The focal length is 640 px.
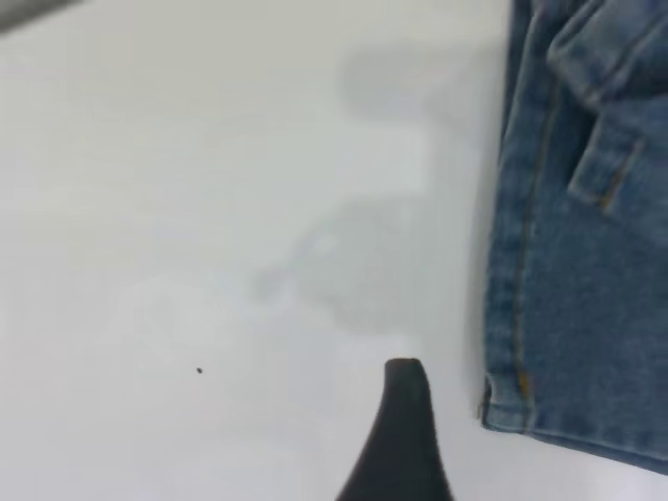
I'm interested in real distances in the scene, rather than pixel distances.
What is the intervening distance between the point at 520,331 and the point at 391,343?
0.181 feet

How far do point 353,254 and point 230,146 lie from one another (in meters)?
0.076

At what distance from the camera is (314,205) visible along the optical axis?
0.290 metres

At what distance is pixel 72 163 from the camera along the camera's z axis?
30.8 centimetres

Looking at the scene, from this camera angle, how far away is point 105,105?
306 millimetres

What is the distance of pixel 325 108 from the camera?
0.949 ft

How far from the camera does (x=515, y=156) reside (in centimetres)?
27.1

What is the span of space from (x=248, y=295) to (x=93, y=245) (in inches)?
3.14

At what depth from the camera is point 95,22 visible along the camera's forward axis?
1.004 ft

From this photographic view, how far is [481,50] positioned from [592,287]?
0.111m

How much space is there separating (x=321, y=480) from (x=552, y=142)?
0.178 metres

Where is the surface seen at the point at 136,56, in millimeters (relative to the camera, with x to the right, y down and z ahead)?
(-96, -95, 303)

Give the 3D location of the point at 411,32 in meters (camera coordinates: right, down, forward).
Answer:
(0.031, -0.100, 0.284)

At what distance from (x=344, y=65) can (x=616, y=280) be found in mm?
148

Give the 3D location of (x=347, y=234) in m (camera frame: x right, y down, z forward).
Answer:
(0.003, -0.011, 0.288)

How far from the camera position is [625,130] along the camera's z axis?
9.86 inches

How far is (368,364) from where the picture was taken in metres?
0.287

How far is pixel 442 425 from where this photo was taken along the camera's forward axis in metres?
0.282
